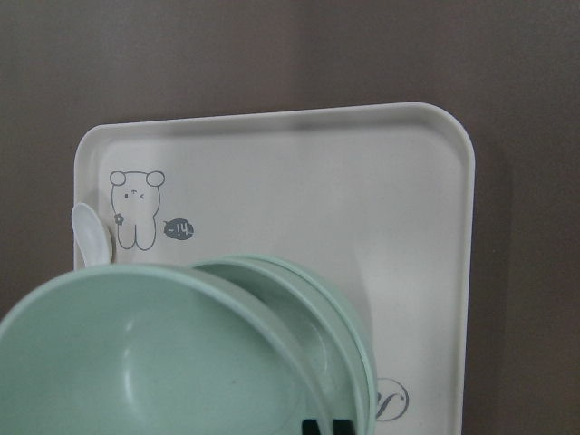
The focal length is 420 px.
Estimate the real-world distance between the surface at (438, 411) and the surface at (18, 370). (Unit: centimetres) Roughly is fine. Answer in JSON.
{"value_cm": 21}
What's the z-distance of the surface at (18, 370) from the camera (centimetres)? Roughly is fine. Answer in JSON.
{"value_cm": 19}
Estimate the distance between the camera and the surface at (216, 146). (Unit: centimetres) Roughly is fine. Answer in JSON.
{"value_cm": 30}
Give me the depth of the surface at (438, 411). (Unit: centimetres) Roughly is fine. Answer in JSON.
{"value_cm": 23}
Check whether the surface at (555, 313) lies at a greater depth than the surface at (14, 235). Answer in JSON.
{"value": false}
